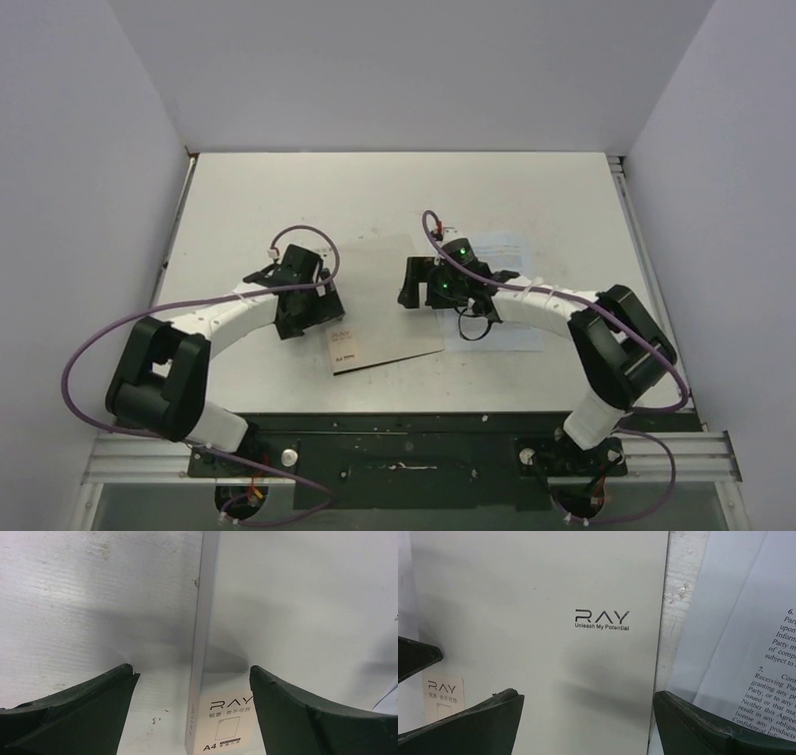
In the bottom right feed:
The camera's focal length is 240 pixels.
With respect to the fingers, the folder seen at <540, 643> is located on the left.
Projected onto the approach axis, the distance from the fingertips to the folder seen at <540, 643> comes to 6.5 cm.
